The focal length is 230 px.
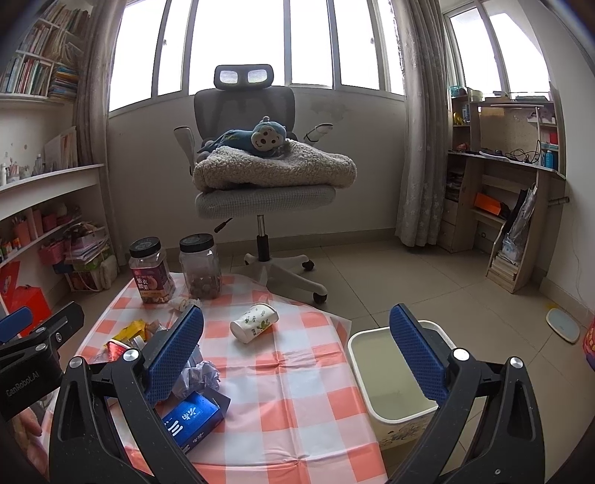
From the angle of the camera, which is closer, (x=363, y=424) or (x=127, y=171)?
(x=363, y=424)

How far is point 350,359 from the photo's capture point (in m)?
0.384

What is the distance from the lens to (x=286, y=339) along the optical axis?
0.441m

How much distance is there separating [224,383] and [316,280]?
0.868 meters

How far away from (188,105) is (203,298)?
1.203m

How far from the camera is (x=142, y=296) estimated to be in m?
0.526

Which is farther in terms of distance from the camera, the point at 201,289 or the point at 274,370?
the point at 201,289

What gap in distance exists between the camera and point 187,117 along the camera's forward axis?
112.8 centimetres

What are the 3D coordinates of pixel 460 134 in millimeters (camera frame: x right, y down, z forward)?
(1328, -894, 1366)

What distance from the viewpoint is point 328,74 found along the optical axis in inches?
48.28

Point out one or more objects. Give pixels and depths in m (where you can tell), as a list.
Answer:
- blue toy monkey [256,138]: 0.682 m
- grey office chair [256,193]: 0.659 m
- wooden shelving desk [509,179]
- tiled floor [391,268]: 1.239 m
- fleecy blanket [275,167]: 0.664 m

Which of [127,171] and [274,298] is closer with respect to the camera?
[274,298]

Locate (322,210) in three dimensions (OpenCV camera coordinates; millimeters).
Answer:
(163, -218, 1514)

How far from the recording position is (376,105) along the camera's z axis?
4.327 feet

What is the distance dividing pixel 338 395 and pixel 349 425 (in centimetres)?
6.0

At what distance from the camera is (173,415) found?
221 mm

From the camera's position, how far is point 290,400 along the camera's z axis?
30.5 centimetres

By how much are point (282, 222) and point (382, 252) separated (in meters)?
0.689
